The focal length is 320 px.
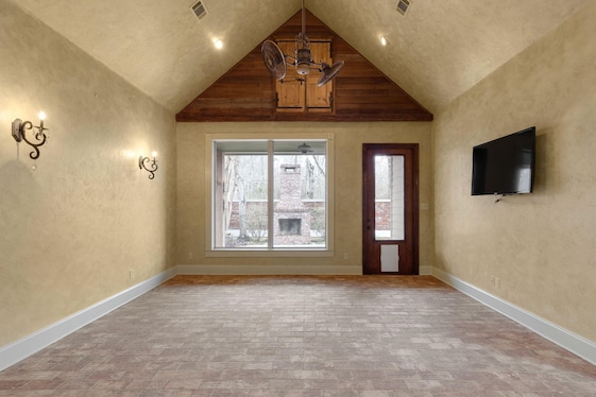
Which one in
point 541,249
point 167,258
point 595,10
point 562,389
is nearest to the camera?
point 562,389

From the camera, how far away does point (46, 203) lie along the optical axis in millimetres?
3089

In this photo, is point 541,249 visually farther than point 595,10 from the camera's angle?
Yes

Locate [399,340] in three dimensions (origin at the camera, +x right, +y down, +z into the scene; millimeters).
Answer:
(991, 1375, 3017)

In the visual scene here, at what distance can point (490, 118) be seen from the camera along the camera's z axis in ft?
13.2

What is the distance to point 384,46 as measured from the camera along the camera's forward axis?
5.02 meters

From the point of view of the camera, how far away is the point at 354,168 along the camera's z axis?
5965mm

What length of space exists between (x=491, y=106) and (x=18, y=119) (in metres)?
5.03

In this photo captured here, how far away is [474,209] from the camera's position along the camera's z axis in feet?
14.4

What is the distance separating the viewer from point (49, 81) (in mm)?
3157

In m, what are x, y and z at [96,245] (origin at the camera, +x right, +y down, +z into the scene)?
(-2.36, 0.56, 3.77)

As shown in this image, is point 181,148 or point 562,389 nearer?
point 562,389

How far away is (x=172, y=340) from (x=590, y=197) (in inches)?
155

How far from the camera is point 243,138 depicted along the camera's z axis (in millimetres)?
6080

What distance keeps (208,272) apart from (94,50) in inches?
153

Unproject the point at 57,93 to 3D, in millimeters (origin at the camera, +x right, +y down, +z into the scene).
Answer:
(-2397, -1044, 3265)

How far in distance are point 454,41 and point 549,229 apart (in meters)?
2.51

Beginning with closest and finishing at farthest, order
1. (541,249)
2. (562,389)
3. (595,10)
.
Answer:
(562,389)
(595,10)
(541,249)

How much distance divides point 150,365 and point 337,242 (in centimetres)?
391

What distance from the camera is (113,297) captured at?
404 cm

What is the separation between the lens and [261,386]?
89.3 inches

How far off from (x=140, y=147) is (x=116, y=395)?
11.7 ft

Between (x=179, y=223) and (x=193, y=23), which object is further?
(x=179, y=223)
